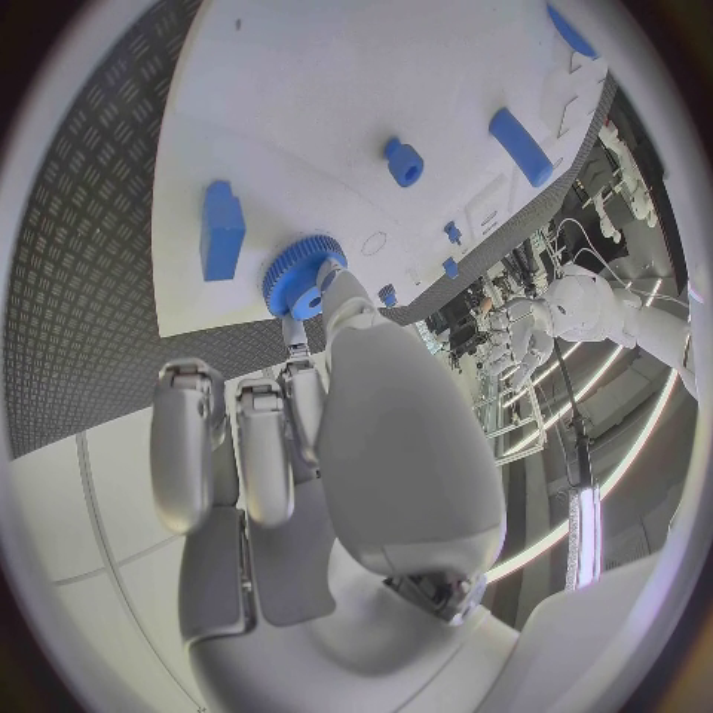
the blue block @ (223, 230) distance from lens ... 50 mm
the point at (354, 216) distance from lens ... 111 mm
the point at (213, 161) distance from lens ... 47 mm
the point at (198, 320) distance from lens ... 109 mm
